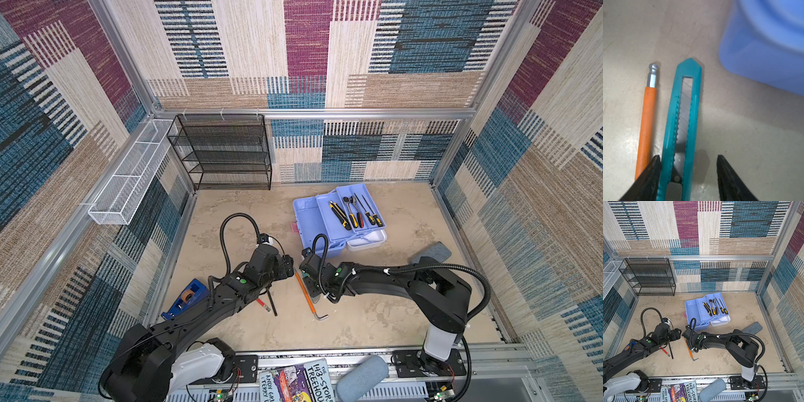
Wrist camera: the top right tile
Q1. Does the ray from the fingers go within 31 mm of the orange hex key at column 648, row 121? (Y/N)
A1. N.

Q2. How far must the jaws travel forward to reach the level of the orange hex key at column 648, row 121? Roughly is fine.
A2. 2 cm.

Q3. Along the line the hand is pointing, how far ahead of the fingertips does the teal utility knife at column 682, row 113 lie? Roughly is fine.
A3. The teal utility knife at column 682, row 113 is 3 cm ahead.

